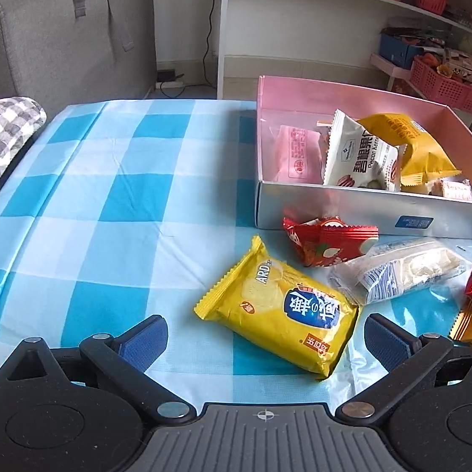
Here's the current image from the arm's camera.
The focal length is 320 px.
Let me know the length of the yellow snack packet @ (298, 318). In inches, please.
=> approximately 3.3 in
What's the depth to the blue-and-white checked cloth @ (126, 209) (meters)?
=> approximately 0.235 m
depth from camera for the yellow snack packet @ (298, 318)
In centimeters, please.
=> approximately 17.4 cm
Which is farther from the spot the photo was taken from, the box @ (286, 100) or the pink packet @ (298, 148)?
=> the box
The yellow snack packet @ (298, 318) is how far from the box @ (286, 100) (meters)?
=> approximately 0.273 m
